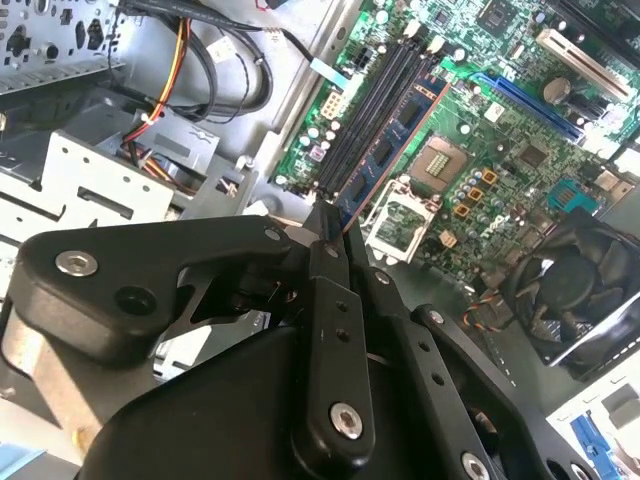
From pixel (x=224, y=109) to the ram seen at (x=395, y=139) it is 0.216 m.
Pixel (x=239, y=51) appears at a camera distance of 0.307 m.
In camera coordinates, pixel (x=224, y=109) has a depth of 0.321 m.
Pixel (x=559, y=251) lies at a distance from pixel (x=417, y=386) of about 0.283 m.
